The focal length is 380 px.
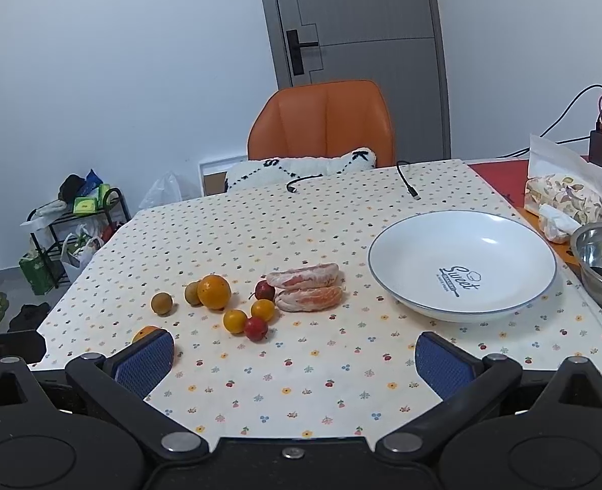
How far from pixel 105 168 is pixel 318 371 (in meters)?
2.080

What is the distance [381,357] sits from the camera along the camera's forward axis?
1.064ft

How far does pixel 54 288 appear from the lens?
2.036m

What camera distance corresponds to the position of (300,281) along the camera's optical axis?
39.9 centimetres

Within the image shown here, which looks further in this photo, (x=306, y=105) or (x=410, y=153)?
(x=410, y=153)

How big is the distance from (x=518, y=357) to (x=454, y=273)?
0.447ft

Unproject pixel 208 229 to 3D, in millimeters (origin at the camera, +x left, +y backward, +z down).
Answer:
(159, -636, -26)

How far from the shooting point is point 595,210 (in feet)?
1.246

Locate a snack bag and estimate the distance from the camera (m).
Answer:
(565, 198), 0.429 m

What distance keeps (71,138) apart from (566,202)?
230.6 cm

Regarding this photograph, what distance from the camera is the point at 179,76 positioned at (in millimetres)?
1759

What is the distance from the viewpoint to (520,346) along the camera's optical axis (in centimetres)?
29.6

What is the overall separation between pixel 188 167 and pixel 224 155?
21.8 centimetres

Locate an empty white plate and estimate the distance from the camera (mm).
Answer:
[462, 266], 412 mm

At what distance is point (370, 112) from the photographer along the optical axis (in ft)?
3.445

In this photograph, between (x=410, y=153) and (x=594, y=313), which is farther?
(x=410, y=153)

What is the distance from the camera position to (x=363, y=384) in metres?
0.300

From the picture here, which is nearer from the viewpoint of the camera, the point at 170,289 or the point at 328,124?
the point at 170,289

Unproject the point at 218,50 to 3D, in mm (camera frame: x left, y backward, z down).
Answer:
(418, -1712, -987)
